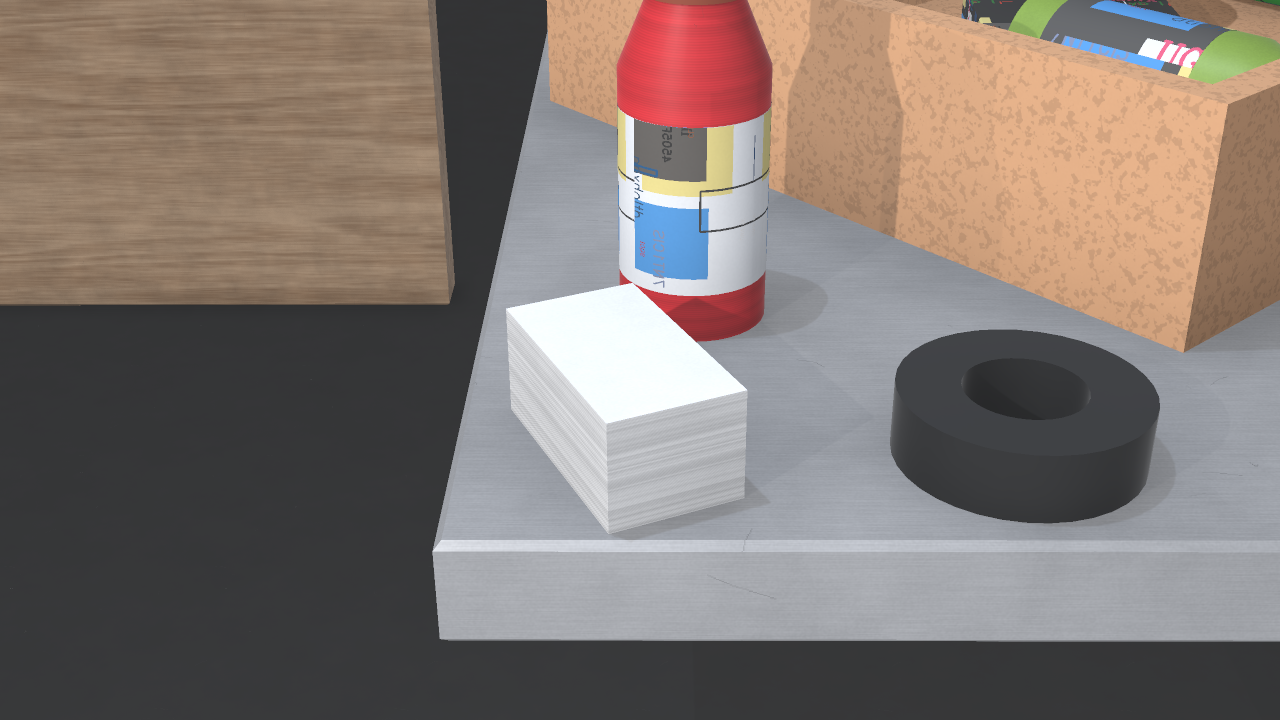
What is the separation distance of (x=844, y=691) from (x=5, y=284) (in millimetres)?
1481

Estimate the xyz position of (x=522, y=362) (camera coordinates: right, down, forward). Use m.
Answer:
(-0.031, 0.001, 0.406)

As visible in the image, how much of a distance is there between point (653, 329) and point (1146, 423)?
0.123 meters

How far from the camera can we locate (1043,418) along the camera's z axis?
412 millimetres

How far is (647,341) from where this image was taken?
0.392 meters

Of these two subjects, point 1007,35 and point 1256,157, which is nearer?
point 1256,157

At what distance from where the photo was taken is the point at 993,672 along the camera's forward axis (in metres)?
1.608

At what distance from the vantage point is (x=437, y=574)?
0.372 metres

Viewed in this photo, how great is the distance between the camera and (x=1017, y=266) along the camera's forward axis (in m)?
0.487

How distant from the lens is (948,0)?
77.4 centimetres

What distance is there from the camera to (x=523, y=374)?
0.407 m

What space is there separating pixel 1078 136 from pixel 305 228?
6.458 feet

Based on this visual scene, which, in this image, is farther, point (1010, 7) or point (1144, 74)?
point (1010, 7)

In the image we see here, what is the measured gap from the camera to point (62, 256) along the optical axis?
2342mm

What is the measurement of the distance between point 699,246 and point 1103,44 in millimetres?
220

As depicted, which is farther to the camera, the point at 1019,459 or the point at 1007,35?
the point at 1007,35

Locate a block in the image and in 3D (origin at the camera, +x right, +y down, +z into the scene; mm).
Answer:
(627,406), at (-3, 11, 363)

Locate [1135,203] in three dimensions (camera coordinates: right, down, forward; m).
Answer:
(0.142, -0.045, 0.446)
